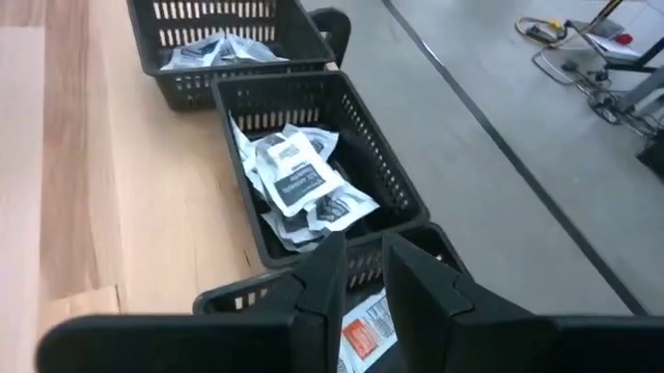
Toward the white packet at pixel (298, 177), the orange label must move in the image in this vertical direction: up.
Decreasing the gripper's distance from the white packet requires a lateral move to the left.
